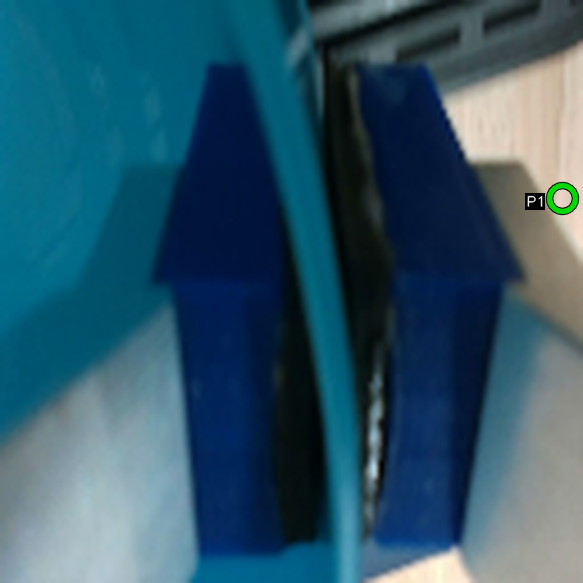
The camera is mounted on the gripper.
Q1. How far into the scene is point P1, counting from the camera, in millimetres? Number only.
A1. 378

